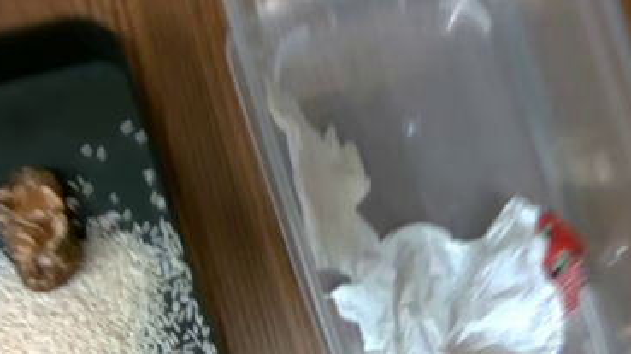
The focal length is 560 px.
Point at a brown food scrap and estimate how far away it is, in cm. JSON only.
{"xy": [36, 226], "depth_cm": 29.6}
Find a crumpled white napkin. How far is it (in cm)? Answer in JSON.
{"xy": [459, 329], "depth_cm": 32.3}
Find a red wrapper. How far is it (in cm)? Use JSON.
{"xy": [561, 252], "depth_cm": 32.1}
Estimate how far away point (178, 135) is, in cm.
33.7
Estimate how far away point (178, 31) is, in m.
0.342
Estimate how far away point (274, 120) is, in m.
0.269
